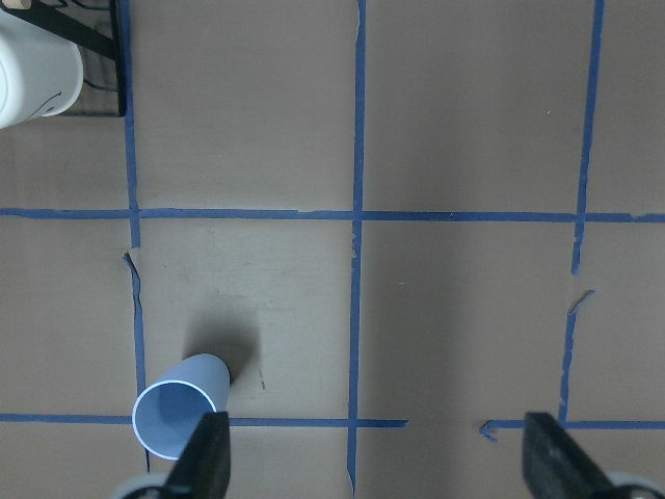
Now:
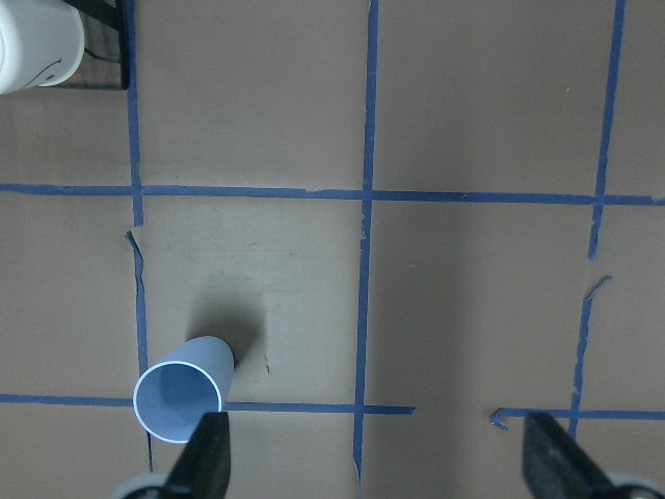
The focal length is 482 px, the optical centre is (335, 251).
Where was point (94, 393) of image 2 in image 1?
[92, 411]
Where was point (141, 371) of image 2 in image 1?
[140, 389]
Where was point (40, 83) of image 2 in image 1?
[41, 115]
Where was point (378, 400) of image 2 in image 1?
[371, 414]
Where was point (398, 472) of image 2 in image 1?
[392, 484]
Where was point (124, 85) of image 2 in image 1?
[121, 113]
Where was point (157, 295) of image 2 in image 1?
[154, 315]
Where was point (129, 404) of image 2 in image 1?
[128, 422]
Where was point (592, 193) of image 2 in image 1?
[574, 211]
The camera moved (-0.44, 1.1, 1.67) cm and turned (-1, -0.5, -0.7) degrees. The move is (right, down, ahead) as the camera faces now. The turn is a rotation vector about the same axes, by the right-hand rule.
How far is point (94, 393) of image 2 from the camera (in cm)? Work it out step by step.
Same point in image 1: (92, 411)
Lens distortion: small
Without the rotation = (92, 411) rotated by (1, 0.5, 0.7) degrees = (97, 398)
Disparity in y = 398 − 393 = 5 px, too small to triangulate
Depth by eye ≈ 54.2 cm
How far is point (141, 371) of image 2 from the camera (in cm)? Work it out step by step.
Same point in image 1: (140, 389)
Lens distortion: small
Without the rotation = (140, 389) rotated by (1, 0.5, 0.7) degrees = (144, 377)
Disparity in y = 377 − 371 = 6 px, too small to triangulate
Depth by eye ≈ 53.8 cm
